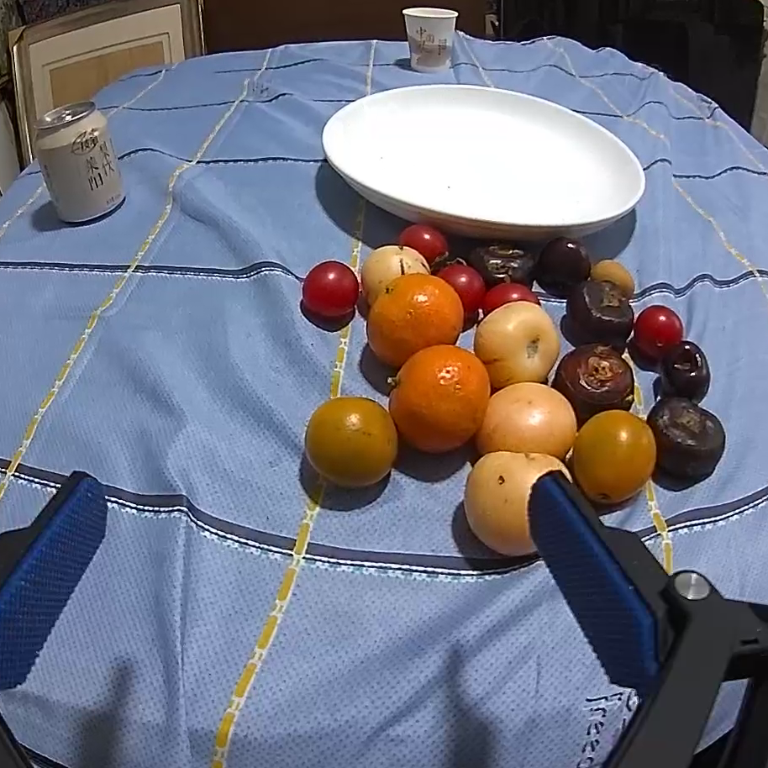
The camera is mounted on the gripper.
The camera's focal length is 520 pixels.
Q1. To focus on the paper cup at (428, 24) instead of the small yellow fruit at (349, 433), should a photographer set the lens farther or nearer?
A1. Farther

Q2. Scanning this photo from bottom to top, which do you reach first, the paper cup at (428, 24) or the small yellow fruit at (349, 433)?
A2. The small yellow fruit

